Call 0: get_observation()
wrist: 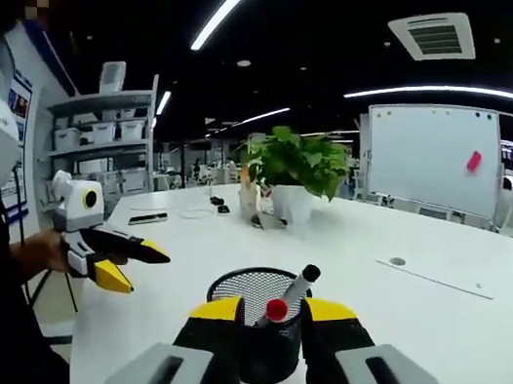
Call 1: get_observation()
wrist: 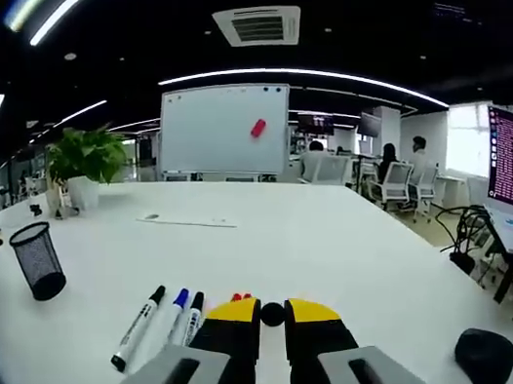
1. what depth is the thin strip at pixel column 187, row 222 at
About 0.5 metres
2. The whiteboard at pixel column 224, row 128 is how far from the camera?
About 1.3 metres
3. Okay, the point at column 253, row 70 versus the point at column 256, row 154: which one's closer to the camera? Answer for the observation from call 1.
The point at column 256, row 154
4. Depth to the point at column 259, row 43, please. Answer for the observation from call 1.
About 2.6 metres
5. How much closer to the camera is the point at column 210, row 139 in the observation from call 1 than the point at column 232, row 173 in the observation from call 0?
4.1 metres
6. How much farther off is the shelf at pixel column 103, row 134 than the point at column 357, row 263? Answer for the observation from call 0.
About 1.5 metres
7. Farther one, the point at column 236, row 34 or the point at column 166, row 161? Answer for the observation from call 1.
The point at column 236, row 34
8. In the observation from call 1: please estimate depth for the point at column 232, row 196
About 0.8 metres
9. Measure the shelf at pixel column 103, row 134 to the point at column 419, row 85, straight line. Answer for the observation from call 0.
About 5.2 metres
